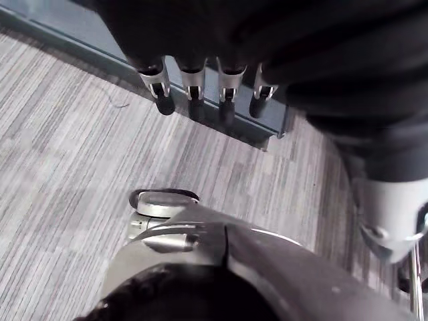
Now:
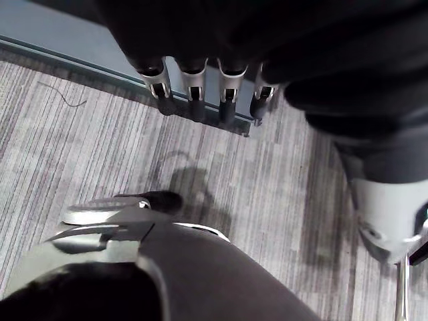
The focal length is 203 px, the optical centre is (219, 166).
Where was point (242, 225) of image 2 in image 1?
hidden
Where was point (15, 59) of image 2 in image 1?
[75, 61]
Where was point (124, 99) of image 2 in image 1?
hidden
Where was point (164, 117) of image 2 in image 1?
[194, 125]
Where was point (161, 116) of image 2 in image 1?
[191, 124]
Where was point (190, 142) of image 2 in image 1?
[215, 149]
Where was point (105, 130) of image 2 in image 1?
[142, 130]
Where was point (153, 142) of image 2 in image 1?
[182, 146]
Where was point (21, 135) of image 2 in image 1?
[67, 125]
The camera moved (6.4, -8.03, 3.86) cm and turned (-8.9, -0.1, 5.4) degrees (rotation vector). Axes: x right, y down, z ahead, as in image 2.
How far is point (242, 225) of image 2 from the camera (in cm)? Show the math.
In image 1: hidden, so can't triangulate
Estimated depth: about 61.6 cm
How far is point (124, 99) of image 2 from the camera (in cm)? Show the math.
In image 1: hidden, so can't triangulate
Estimated depth: about 56.9 cm
